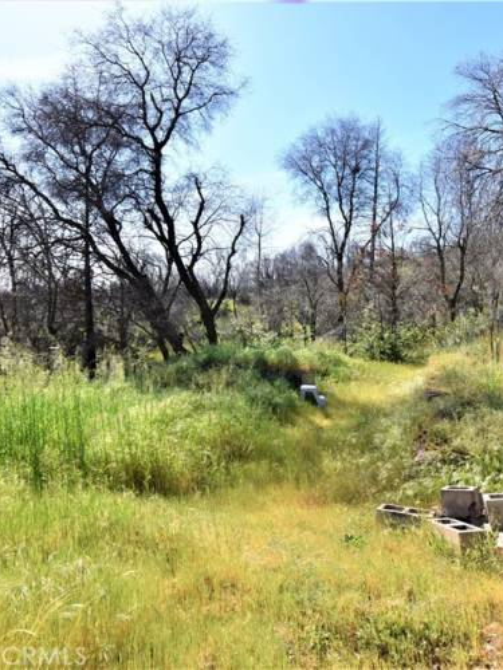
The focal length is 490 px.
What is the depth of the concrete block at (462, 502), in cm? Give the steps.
Edge pixels: (439, 505), (484, 505)
Actual size ≈ 33.7 cm
Size in pixels = 484 − 439 = 45 px
Depth = focal length × actual size ÷ size in pixels = 490 × 33.7 ÷ 45 = 367.0 cm
